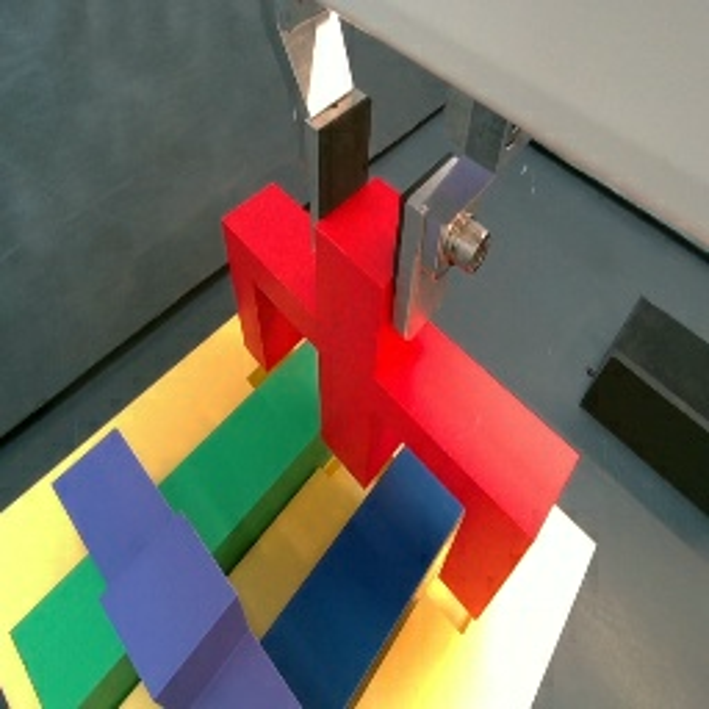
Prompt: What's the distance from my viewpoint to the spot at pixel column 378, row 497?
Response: The spot at pixel column 378, row 497 sits about 0.209 meters away.

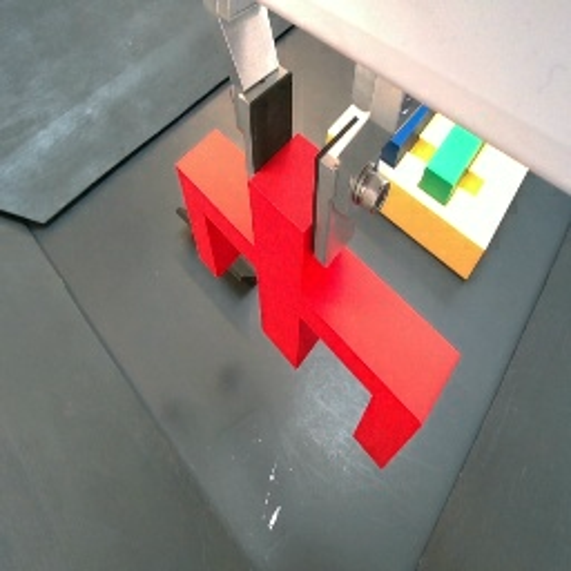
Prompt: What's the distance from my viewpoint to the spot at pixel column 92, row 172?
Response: The spot at pixel column 92, row 172 sits about 0.508 meters away.

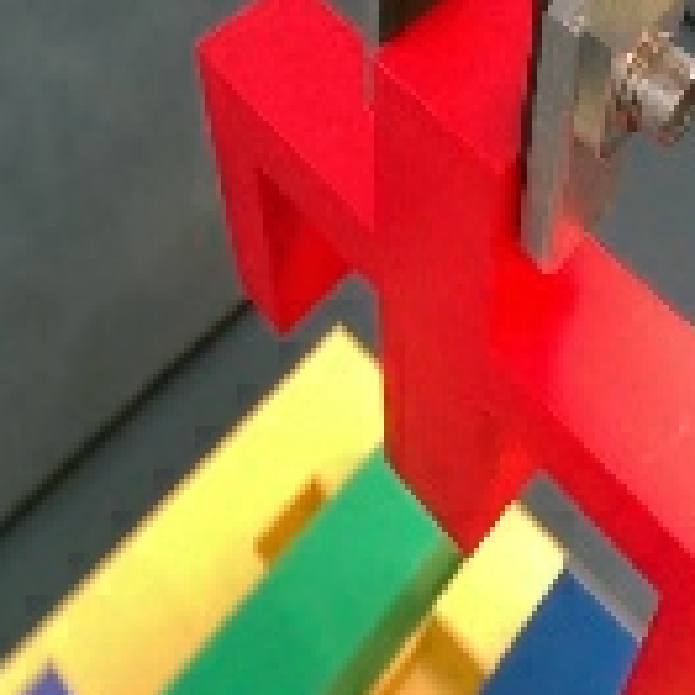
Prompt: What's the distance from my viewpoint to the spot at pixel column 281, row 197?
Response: The spot at pixel column 281, row 197 sits about 0.222 meters away.

